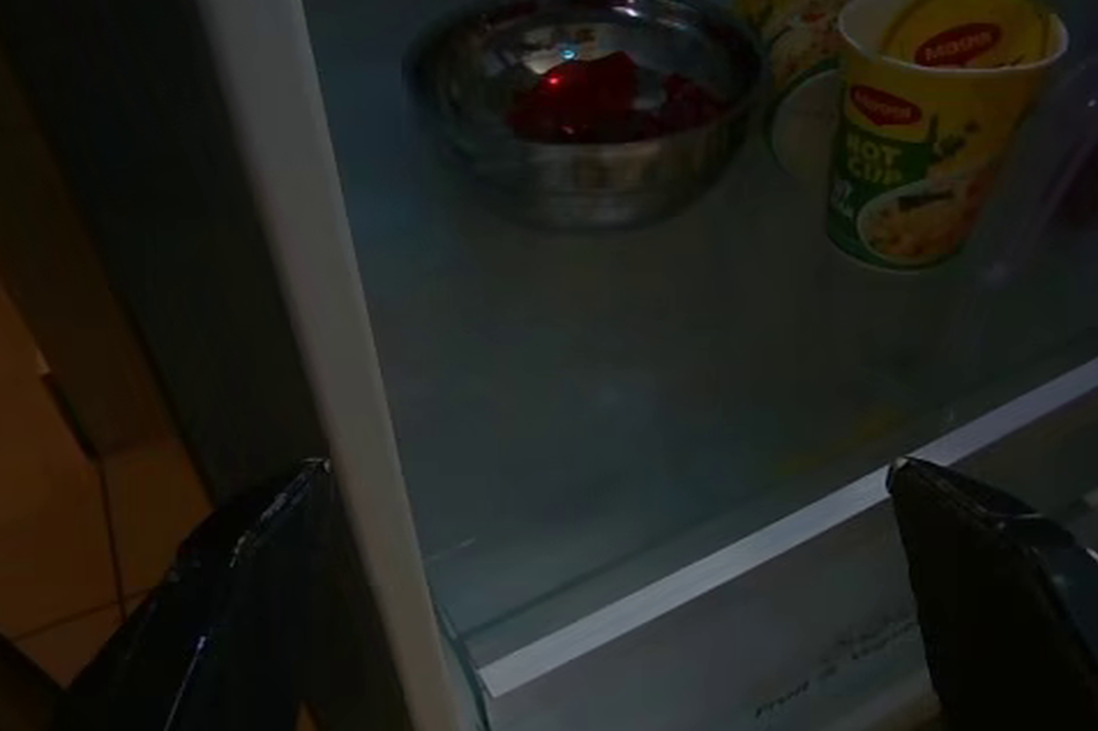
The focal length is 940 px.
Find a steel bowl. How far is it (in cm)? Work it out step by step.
Position in the image: (487, 54)
Endpoints: (418, 107), (755, 107)
Apparent span = 755 - 418 = 337 px
Physical span: about 16.5 cm
Distance = focal length * physical span / apparent span = 940 * 16.5 / 337 = 46.0 cm
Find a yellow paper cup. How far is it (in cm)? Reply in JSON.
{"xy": [923, 137], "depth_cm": 38.9}
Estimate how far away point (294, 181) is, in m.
0.181
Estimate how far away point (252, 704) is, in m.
0.082
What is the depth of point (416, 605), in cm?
26.4
